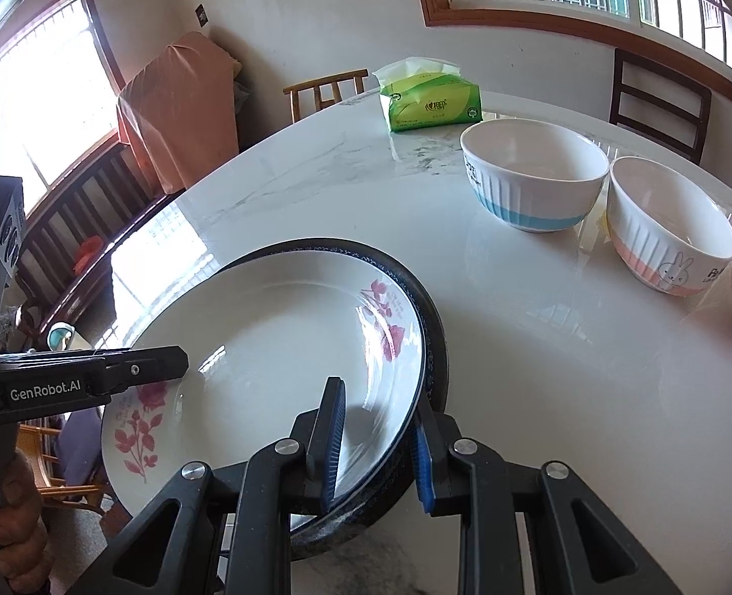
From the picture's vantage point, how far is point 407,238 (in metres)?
0.228

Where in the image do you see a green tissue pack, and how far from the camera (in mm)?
[430,100], 334 mm

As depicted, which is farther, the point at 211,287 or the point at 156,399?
the point at 211,287

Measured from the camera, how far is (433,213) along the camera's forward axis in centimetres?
24.1

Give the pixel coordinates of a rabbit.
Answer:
(676, 269)

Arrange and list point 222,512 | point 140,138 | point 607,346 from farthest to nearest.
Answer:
point 140,138 > point 607,346 > point 222,512

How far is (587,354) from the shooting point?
138mm

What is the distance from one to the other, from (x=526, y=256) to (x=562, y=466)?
162 mm

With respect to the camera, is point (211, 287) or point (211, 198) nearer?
point (211, 287)

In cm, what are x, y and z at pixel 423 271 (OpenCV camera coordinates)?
(3.8, -1.7, 20.3)

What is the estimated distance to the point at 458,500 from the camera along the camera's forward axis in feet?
0.198

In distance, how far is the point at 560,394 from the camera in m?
0.130

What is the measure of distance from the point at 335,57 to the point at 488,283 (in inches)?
60.42

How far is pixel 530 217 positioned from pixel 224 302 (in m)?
0.208

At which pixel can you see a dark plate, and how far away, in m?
[438,339], 0.131 m

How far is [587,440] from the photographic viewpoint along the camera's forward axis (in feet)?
0.362

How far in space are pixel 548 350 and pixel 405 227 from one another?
0.463 feet

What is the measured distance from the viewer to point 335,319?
173 millimetres

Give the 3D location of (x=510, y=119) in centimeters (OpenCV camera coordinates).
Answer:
(12.0, -15.2, 21.1)

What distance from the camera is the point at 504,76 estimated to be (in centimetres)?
78.9
